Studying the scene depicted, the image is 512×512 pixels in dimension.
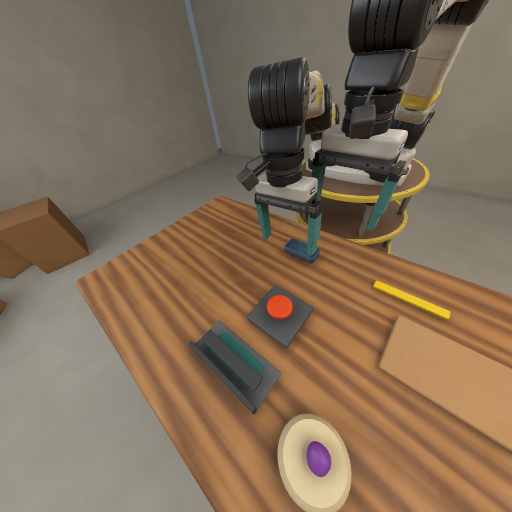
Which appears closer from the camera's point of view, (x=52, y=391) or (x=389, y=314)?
(x=389, y=314)

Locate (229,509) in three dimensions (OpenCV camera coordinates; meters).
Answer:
(-0.044, 0.421, 0.329)

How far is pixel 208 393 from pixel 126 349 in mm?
273

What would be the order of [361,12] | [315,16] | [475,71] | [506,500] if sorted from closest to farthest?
[361,12], [506,500], [475,71], [315,16]

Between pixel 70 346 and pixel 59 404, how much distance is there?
390 mm

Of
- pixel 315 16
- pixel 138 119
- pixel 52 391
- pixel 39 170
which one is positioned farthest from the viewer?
pixel 138 119

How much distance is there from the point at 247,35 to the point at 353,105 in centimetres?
370.0

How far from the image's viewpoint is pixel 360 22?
21.4 cm

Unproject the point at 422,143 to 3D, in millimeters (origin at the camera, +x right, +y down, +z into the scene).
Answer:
(1850, -1250, 2197)

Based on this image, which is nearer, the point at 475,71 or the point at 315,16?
the point at 475,71

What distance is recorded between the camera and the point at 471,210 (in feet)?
6.624

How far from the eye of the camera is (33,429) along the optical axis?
43.68 inches

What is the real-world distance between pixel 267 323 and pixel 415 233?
6.678ft

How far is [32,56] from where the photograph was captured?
208.5 centimetres

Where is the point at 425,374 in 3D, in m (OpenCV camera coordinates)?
(0.358, 0.250, 0.417)

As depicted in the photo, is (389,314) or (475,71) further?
(475,71)

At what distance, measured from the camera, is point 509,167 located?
1904 mm

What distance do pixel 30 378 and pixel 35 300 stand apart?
32.57 inches

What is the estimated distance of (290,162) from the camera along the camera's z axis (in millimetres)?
309

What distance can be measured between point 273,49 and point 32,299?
154.52 inches

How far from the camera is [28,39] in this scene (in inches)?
79.90

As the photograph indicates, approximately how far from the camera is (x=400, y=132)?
0.274 m

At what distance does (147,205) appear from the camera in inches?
114.85
